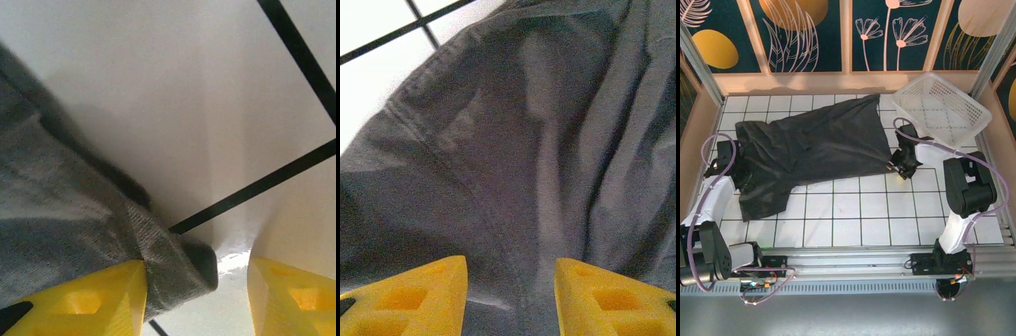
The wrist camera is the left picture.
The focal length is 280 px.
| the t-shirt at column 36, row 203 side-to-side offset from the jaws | 52 mm left. |
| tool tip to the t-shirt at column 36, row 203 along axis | 7 mm. |
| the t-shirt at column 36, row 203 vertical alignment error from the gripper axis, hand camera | 23 mm up. |
